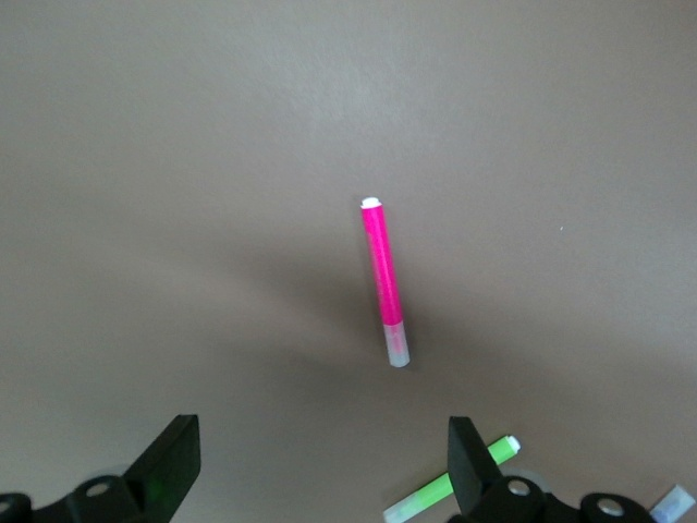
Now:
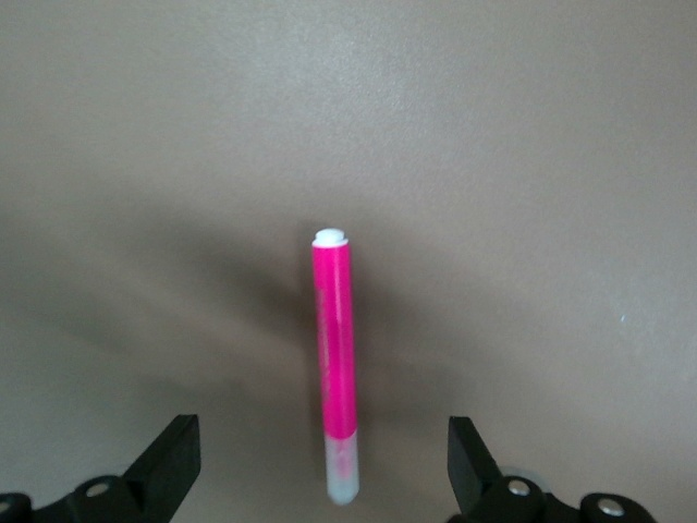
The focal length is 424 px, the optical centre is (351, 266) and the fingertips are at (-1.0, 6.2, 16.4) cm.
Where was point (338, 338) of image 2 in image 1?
[383, 261]
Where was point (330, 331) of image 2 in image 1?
[378, 258]
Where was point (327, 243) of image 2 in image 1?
[369, 206]
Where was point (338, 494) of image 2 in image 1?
[397, 363]
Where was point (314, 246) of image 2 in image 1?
[362, 210]
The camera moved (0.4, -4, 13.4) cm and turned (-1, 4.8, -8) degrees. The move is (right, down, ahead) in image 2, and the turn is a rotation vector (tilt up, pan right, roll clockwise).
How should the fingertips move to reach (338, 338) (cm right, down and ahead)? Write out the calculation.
In image 1: (383, 261)
Lens distortion: small
Corrected for the turn = (383, 261) rotated by (1, -4.8, 8) degrees = (348, 256)
Disparity in y = 256 − 338 = -82 px
Pixels from centre = 256 − 266 = -10 px
Depth = (focal length × move down − pixels from centre × move ahead) / disparity = (424 × (-4) − (-10) × 13.4) / (-82) = (-1696 − (-134)) / (-82) = -1562 / (-82) = 19.0 cm
Right of the camera = (x − centre x) × depth / focal length = (338 − 351) × 19.0 / 424 = -0.6 cm
Down from the camera = (y − centre y) × depth / focal length = (338 − 266) × 19.0 / 424 = 3.2 cm
Offset = (right, down, depth) − fingertips = (-0.6, 3.2, 19.0) − (-1.0, 6.2, 16.4) = (0.4, -3.0, 2.6) cm
Would closing now pinch that exact spot? no
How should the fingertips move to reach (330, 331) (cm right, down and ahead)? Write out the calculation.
In image 1: (378, 258)
Lens distortion: small
Corrected for the turn = (378, 258) rotated by (1, -4.8, 8) degrees = (344, 252)
Disparity in y = 252 − 331 = -79 px
Pixels from centre = 252 − 266 = -14 px
Depth = (focal length × move down − pixels from centre × move ahead) / disparity = (424 × (-4) − (-14) × 13.4) / (-79) = (-1696 − (-187.6)) / (-79) = -1508.4 / (-79) = 19.1 cm
Right of the camera = (x − centre x) × depth / focal length = (330 − 351) × 19.1 / 424 = -0.9 cm
Down from the camera = (y − centre y) × depth / focal length = (331 − 266) × 19.1 / 424 = 2.9 cm
Offset = (right, down, depth) − fingertips = (-0.9, 2.9, 19.1) − (-1.0, 6.2, 16.4) = (0.1, -3.3, 2.7) cm
Would closing now pinch that exact spot? no
